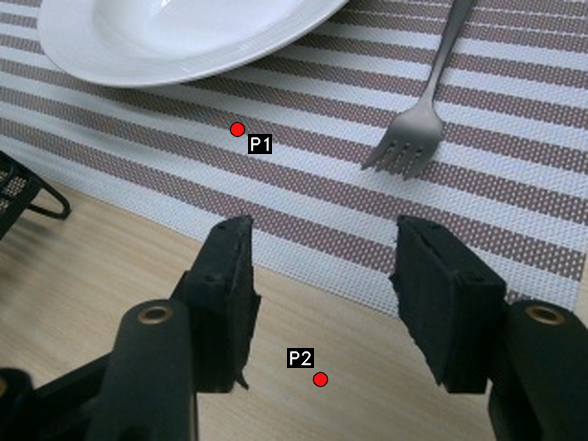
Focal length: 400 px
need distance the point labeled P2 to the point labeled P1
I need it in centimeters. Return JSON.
{"estimate_cm": 12.7}
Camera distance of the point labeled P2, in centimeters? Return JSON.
{"estimate_cm": 14.0}
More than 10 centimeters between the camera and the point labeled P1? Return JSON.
{"estimate": true}
